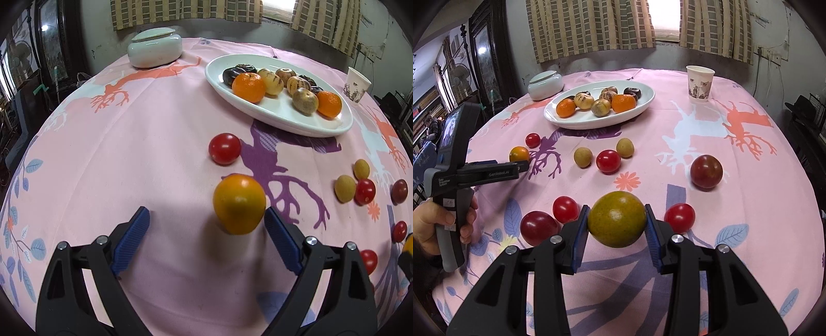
The orange tomato located at [240, 204] appears at a camera distance of 9.5 cm.
The pink cloth located at [129, 154] appears at a camera distance of 15.3 cm.
The surface at [240, 29] appears at a camera distance of 67.3 cm.
